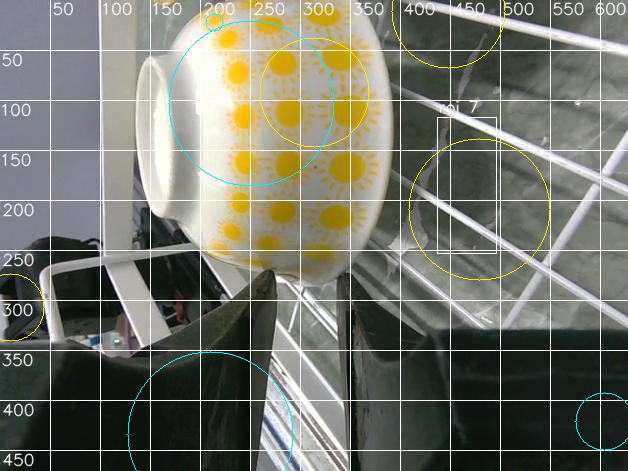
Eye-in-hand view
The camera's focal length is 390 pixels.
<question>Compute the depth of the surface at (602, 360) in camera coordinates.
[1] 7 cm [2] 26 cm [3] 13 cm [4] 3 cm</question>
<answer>[4]</answer>
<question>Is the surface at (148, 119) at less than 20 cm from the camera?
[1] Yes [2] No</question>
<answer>[1]</answer>
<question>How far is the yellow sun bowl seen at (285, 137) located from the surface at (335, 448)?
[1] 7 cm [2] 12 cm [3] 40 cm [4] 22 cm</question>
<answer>[4]</answer>
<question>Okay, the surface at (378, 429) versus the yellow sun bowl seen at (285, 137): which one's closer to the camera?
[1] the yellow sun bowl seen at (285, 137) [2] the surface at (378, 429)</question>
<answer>[2]</answer>
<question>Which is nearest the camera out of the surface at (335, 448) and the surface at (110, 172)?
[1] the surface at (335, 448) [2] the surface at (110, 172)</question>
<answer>[2]</answer>
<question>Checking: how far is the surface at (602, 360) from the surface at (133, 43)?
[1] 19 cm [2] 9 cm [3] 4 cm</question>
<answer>[1]</answer>
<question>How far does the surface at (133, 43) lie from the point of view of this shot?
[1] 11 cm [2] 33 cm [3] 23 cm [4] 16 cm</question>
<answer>[4]</answer>
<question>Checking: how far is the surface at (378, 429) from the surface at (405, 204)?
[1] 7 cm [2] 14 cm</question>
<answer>[2]</answer>
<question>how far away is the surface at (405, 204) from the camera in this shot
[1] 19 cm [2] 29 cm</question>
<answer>[1]</answer>
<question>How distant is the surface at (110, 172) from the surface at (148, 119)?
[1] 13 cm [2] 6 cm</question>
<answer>[2]</answer>
